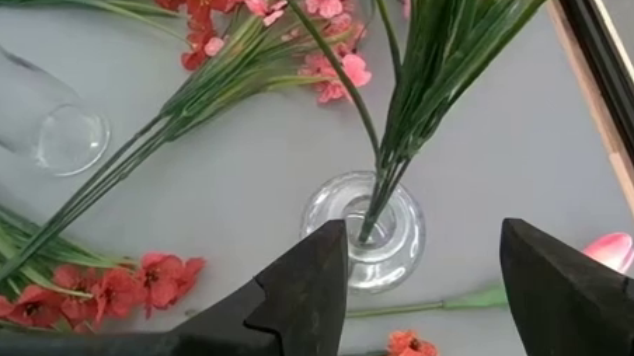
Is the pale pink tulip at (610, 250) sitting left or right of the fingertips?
The pale pink tulip at (610, 250)? right.
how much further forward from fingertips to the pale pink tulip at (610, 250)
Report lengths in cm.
About 19 cm, forward only.
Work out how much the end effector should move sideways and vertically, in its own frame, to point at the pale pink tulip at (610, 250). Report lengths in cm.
You'd move 16 cm to the right and 12 cm down.
